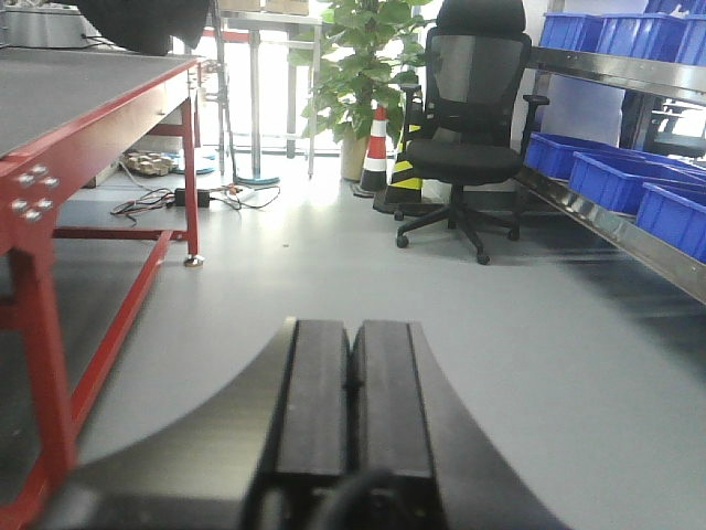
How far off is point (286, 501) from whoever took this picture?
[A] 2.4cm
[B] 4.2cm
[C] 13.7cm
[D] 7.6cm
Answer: [D]
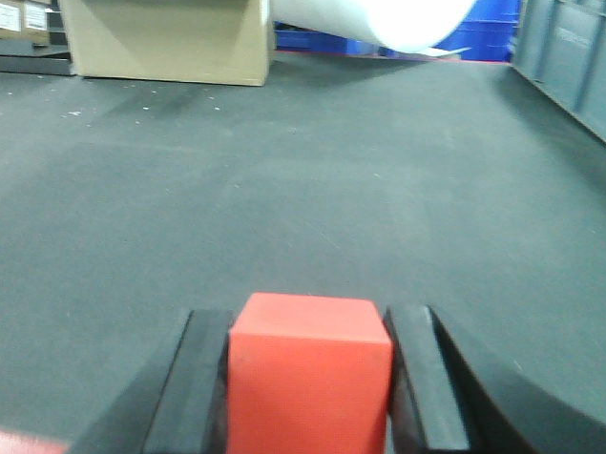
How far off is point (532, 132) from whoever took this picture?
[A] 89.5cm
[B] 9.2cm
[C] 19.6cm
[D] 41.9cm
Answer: [A]
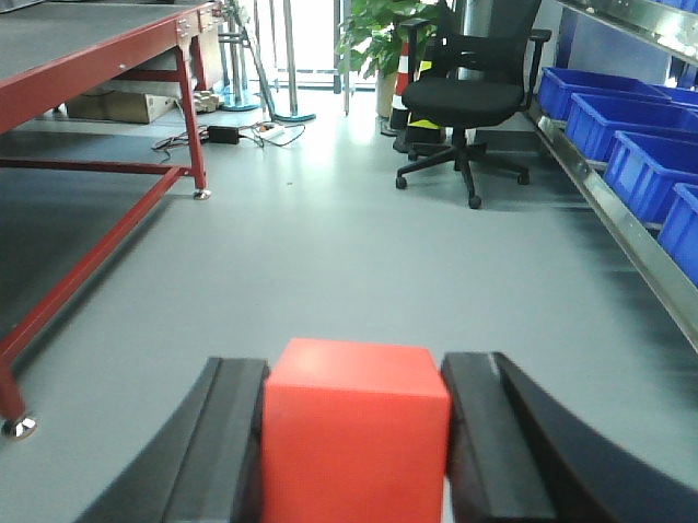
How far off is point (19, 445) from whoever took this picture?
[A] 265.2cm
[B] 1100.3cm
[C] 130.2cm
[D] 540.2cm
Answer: [C]
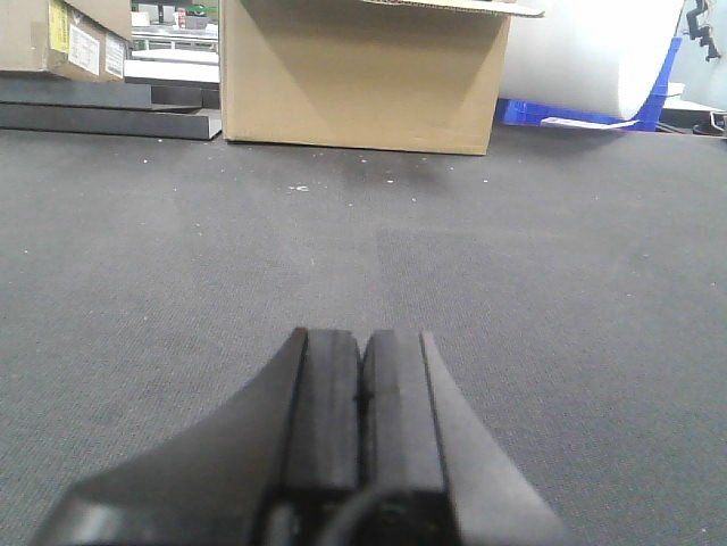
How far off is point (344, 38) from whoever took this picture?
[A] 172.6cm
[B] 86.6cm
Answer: [B]
